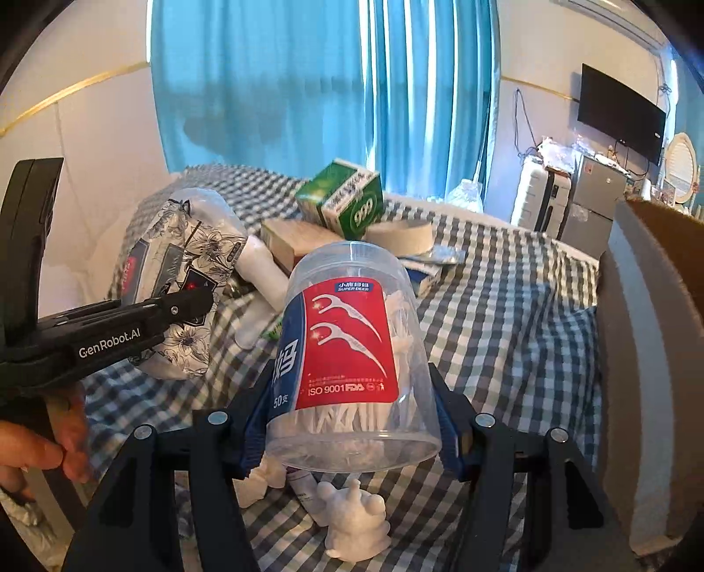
[request] How much distance separates the camera from the surface at (162, 129)?
A) 62.8cm
B) 116.9cm
[reply] A
[request] Has the surface at (213, 259) got more than 30cm of space between it and the camera?
A) Yes
B) No
[reply] B
[request] Depth to the surface at (451, 184), please.
A) 92.4cm
B) 181.7cm
[reply] B
